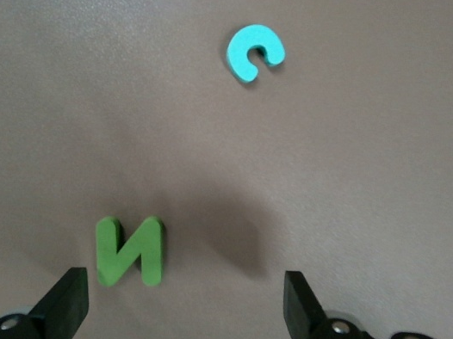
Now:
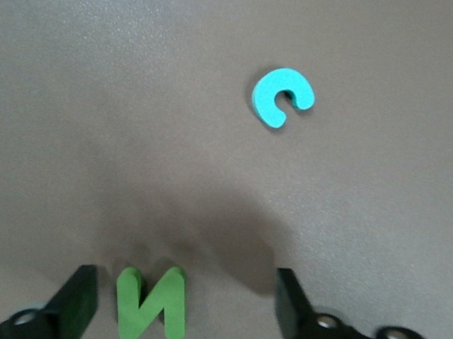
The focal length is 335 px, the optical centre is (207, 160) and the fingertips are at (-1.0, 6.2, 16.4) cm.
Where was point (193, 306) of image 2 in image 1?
[170, 257]
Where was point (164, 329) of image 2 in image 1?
[142, 275]
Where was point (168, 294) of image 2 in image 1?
[145, 240]
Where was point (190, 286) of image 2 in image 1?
[167, 235]
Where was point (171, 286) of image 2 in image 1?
[148, 232]
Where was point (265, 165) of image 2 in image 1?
[239, 119]
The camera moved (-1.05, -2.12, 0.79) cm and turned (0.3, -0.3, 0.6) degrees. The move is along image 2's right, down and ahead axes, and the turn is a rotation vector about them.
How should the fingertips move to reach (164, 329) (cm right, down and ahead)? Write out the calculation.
Same point in image 1: (142, 275)
Lens distortion: small
Without the rotation = (142, 275) rotated by (-0.3, 0.3, -0.6) degrees = (145, 278)
Shift in y = 278 − 329 = -51 px
Pixels from centre = 278 − 160 = 118 px
Depth = (focal length × move down − pixels from centre × move ahead) ÷ shift = (335 × (-2.12) − 118 × 0.79) ÷ (-51) = (-710.2 − 93.22) ÷ (-51) = -803.42 ÷ (-51) = 15.8 cm
Right of the camera = (x − centre x) × depth ÷ focal length = (164 − 207) × 15.8 ÷ 335 = -2.0 cm
Down from the camera = (y − centre y) × depth ÷ focal length = (329 − 160) × 15.8 ÷ 335 = 8.0 cm
From the fingertips = (right, down, depth) − fingertips = (-2.0, 8.0, 15.8) − (-1.0, 6.2, 16.4) = (-1.0, 1.8, -0.6) cm
Would the fingertips close on that exact spot? maybe
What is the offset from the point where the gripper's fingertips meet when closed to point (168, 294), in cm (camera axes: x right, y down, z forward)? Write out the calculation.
Same point in image 1: (145, 240)
Lens distortion: small
Without the rotation = (145, 240) rotated by (-0.3, 0.3, -0.6) degrees = (148, 242)
Shift in y = 242 − 294 = -52 px
Pixels from centre = 242 − 160 = 82 px
Depth = (focal length × move down − pixels from centre × move ahead) ÷ shift = (335 × (-2.12) − 82 × 0.79) ÷ (-52) = (-710.2 − 64.78) ÷ (-52) = -774.98 ÷ (-52) = 14.9 cm
Right of the camera = (x − centre x) × depth ÷ focal length = (168 − 207) × 14.9 ÷ 335 = -1.7 cm
Down from the camera = (y − centre y) × depth ÷ focal length = (294 − 160) × 14.9 ÷ 335 = 6.0 cm
From the fingertips = (right, down, depth) − fingertips = (-1.7, 6.0, 14.9) − (-1.0, 6.2, 16.4) = (-0.7, -0.2, -1.5) cm
Would the fingertips close on that exact spot? yes
